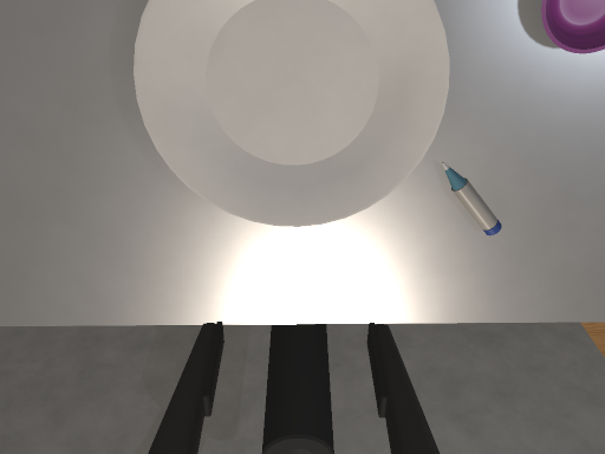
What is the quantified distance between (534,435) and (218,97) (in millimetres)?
756

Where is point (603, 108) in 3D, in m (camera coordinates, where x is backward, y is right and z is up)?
(-0.425, 0.248, 0.098)

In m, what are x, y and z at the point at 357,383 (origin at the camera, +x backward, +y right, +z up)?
(-0.932, 0.099, -0.283)

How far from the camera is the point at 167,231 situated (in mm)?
486

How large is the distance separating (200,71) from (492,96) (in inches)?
9.27

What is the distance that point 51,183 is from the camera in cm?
46.0

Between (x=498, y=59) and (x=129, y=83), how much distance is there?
0.293m

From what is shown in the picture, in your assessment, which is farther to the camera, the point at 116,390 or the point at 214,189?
the point at 116,390

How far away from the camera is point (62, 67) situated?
40.7cm

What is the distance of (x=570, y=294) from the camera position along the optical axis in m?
0.527

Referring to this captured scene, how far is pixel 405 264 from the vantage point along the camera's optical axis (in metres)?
0.506

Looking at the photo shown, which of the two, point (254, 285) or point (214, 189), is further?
point (254, 285)

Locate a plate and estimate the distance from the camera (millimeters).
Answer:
(292, 101), 417 millimeters

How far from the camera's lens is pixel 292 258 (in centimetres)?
50.2

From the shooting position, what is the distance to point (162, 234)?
0.488 metres

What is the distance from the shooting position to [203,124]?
424mm

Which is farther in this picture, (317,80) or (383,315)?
(383,315)

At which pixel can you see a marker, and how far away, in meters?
(473, 202), 0.452 meters

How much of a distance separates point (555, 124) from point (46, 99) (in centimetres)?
42.2
